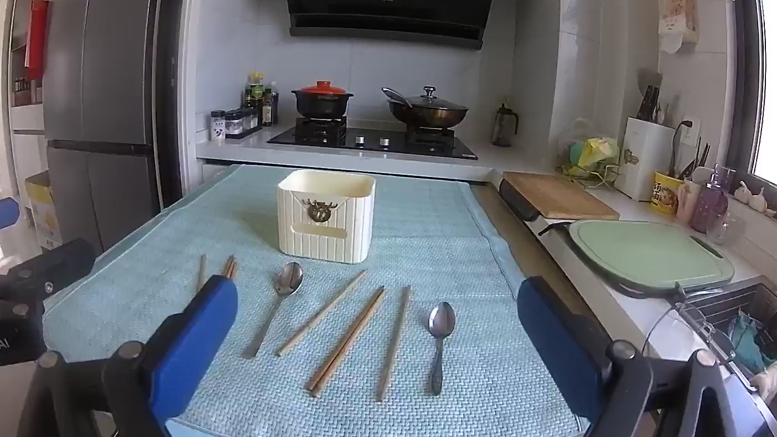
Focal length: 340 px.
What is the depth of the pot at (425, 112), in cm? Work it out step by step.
Real size ≈ 30.2 cm
Edges: (389, 107), (466, 107)
Apparent size = 466 - 389 = 77 px
Depth = focal length × real size / apparent size = 340 × 30.2 / 77 = 133.4 cm
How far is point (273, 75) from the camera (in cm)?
160.0
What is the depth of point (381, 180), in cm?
104.0
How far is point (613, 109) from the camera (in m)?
0.954
